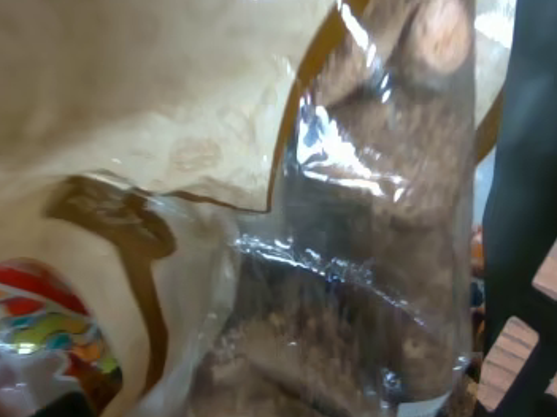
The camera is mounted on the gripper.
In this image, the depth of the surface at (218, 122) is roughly 11 centimeters.
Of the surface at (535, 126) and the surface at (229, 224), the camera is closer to the surface at (229, 224).
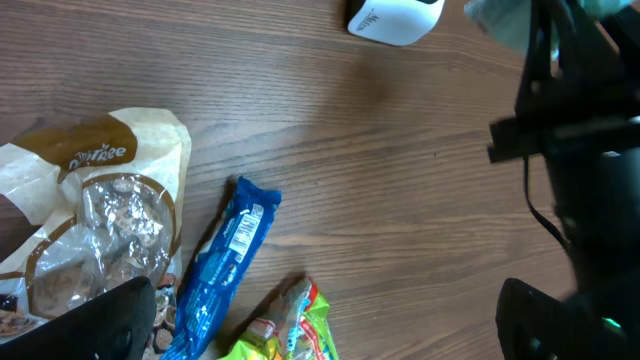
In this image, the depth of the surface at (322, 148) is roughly 36 centimeters.
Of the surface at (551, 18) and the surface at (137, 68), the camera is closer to the surface at (551, 18).
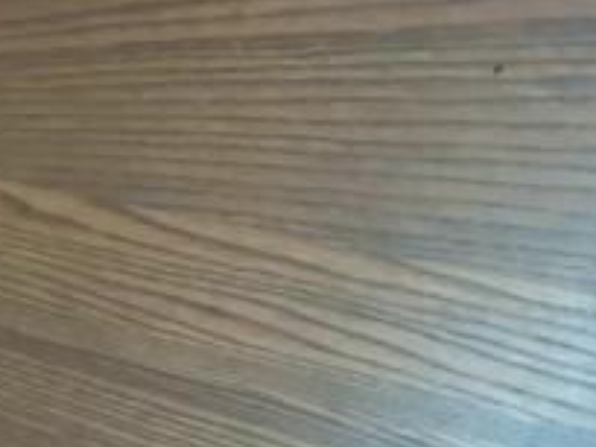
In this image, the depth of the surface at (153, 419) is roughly 43 centimeters.
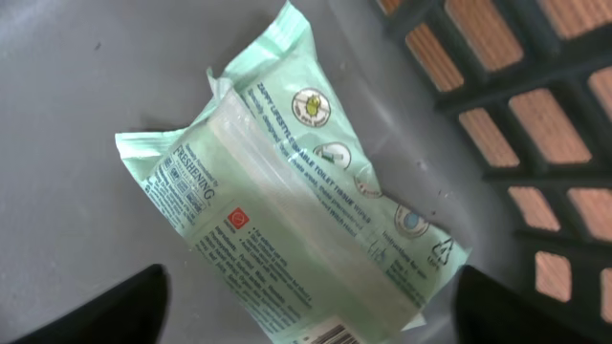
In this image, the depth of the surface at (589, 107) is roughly 7 centimeters.
